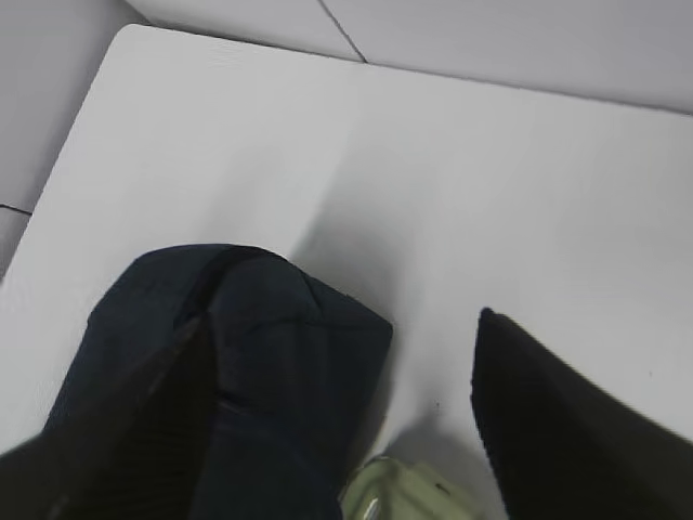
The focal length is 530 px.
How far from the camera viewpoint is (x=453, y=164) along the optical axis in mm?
433

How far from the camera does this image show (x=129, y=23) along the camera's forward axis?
731mm

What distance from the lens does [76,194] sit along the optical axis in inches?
27.25

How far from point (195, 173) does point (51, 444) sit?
1.774 feet

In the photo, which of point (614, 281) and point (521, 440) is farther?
point (614, 281)

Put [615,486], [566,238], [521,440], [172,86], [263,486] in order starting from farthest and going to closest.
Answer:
1. [172,86]
2. [566,238]
3. [263,486]
4. [521,440]
5. [615,486]

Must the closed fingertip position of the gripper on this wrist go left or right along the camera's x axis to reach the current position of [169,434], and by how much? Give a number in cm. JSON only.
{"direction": "left", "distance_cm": 3.0}

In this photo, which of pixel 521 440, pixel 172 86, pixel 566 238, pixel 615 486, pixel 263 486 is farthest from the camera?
pixel 172 86

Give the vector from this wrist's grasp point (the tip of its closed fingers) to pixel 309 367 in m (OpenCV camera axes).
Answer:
(-0.023, 0.051, 0.198)

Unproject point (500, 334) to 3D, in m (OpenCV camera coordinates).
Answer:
(0.030, 0.019, 0.107)

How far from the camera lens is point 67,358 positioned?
0.62 m

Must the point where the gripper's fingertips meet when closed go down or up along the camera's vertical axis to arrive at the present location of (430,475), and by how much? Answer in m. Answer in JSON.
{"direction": "down", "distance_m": 0.120}

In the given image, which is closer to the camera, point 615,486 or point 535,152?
point 615,486

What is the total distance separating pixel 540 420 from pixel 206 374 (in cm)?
6.5

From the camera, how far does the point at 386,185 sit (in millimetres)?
461

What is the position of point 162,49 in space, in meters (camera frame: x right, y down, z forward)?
(-0.234, -0.240, 0.672)

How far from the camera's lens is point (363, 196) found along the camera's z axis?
46.9 centimetres

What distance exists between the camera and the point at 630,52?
1.099 ft

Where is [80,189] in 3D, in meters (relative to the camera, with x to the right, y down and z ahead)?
(-0.347, -0.066, 0.691)

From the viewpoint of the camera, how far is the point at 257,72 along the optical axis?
22.71 inches

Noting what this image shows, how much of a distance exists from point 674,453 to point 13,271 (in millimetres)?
817

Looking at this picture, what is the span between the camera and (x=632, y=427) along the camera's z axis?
0.250ft

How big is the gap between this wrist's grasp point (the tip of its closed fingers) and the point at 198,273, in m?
0.18

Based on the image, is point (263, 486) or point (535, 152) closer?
point (263, 486)

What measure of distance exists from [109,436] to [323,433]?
0.27 m

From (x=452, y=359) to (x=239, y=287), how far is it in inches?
7.15

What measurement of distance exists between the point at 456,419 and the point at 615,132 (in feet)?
0.76
